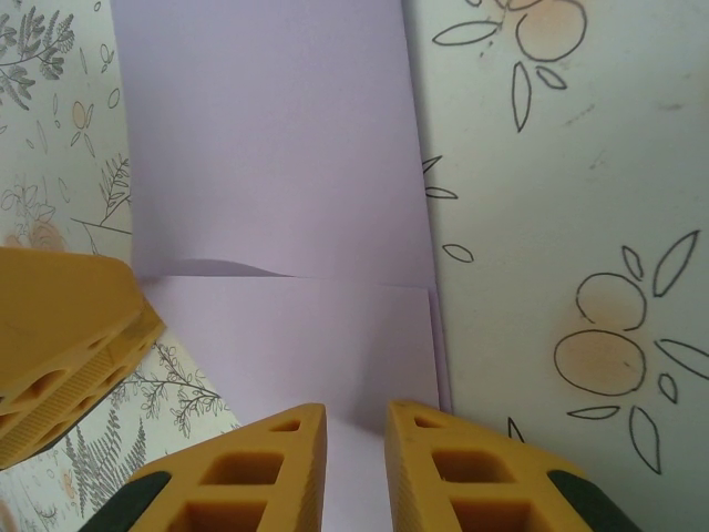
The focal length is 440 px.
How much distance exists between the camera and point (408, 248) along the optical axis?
85 millimetres

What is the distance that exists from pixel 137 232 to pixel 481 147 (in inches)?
4.57

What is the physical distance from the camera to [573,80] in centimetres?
6.4

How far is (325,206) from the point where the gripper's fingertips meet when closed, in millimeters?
47

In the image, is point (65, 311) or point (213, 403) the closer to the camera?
point (65, 311)

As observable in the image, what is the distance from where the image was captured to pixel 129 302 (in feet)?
0.357

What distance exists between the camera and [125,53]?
13.0cm

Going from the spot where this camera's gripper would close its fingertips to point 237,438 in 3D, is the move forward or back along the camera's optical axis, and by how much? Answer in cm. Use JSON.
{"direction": "back", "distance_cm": 1.9}

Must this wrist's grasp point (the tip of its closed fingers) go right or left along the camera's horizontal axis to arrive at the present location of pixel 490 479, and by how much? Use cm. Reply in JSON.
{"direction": "right", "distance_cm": 2.2}

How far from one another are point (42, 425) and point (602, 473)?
141mm

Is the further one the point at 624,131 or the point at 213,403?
the point at 213,403

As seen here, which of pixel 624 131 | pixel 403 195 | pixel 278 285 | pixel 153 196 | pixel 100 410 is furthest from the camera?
pixel 100 410

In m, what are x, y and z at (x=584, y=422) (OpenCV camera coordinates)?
(0.038, 0.026, 0.071)

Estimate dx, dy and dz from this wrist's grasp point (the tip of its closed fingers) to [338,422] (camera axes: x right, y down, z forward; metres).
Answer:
(-0.005, 0.003, 0.010)

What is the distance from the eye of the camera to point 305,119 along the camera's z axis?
9.4cm

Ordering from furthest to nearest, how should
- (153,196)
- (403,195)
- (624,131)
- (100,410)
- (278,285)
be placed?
(100,410) → (153,196) → (278,285) → (403,195) → (624,131)

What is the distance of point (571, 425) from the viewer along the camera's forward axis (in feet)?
0.238

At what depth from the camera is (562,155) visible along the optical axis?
0.066 metres

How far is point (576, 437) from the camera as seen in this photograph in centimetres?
7.2

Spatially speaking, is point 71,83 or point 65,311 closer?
point 65,311

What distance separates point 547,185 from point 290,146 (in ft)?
0.182

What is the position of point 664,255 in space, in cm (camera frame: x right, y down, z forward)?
(4.4, -0.1, 6.1)

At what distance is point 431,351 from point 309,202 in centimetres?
4.2

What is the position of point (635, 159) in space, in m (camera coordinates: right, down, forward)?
(0.039, -0.015, 0.061)

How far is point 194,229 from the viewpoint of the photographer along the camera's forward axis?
12.3cm

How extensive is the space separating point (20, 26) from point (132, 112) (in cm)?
8.4

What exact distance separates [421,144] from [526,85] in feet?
0.065
